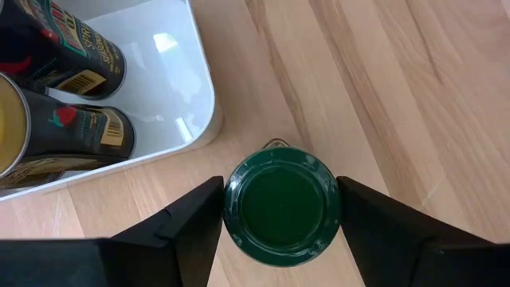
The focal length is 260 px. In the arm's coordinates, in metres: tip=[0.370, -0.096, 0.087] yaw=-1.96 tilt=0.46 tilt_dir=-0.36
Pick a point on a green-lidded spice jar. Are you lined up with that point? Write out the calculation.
Green-lidded spice jar: pixel (280, 206)
Where the gripper would land: (281, 191)
Error right in the picture ≈ -0.002 m
Error up in the picture ≈ -0.004 m
Picture right, in the arm's axes = (cos(yaw), sin(yaw)) = (cos(-1.96), sin(-1.96)) = (-0.379, -0.925)
Picture up, in the arm's axes = (-sin(yaw), cos(yaw)) = (0.925, -0.379)
Move = error right × picture right + error up × picture up = -0.002 × (-0.379, -0.925) + (-0.004) × (0.925, -0.379) = (-0.003, 0.003) m
New position = tip + move = (0.370, -0.096) + (-0.003, 0.003) = (0.367, -0.093) m
Distance to move = √((-0.003)² + 0.003²) = 0.004 m
Lined up (within 0.02 m)? 0.004 < 0.02, so yes
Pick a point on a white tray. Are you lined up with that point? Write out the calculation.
White tray: pixel (203, 104)
Where the gripper would land: (281, 191)
Error right in the picture ≈ -0.054 m
Error up in the picture ≈ 0.062 m
Picture right, in the arm's axes = (cos(yaw), sin(yaw)) = (cos(-1.96), sin(-1.96)) = (-0.379, -0.925)
Picture up, in the arm's axes = (-sin(yaw), cos(yaw)) = (0.925, -0.379)
Move = error right × picture right + error up × picture up = -0.054 × (-0.379, -0.925) + 0.062 × (0.925, -0.379) = (0.078, 0.026) m
New position = tip + move = (0.370, -0.096) + (0.078, 0.026) = (0.448, -0.070) m
Distance to move = √(0.078² + 0.026²) = 0.082 m
Lined up (within 0.02 m)? 0.082 ≥ 0.02, so no
